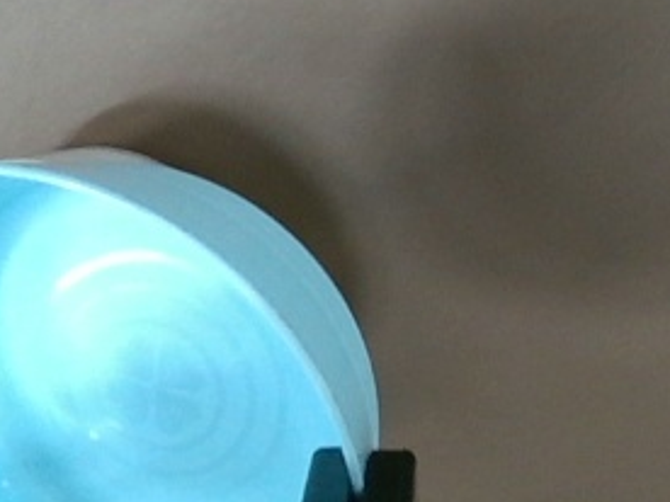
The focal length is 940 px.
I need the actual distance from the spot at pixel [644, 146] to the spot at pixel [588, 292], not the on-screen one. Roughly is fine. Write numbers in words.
Five centimetres.
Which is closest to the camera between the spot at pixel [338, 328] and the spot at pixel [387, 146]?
The spot at pixel [338, 328].
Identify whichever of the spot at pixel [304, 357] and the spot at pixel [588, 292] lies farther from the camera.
The spot at pixel [588, 292].
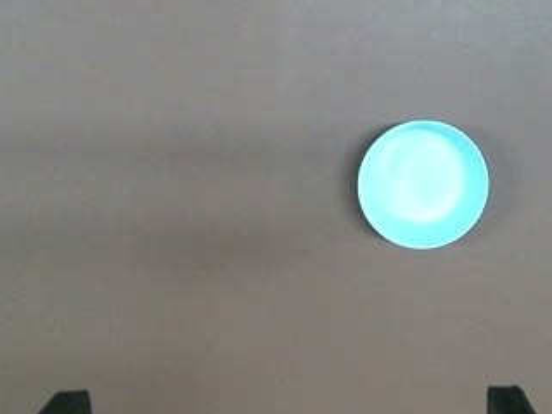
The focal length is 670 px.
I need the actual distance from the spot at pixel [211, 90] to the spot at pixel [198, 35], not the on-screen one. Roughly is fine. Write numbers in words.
Five centimetres.
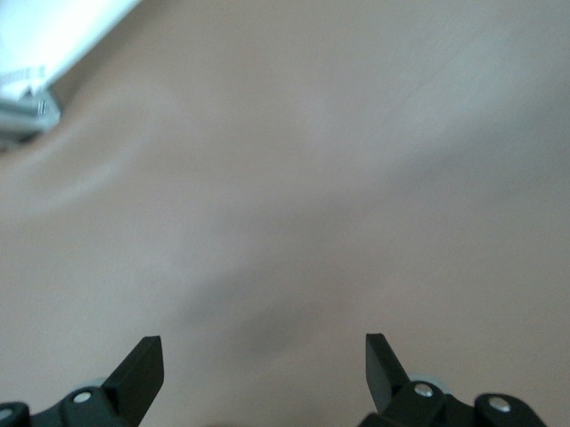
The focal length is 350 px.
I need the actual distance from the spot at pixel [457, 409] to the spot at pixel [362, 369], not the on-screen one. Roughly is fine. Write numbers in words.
Twenty-three centimetres.
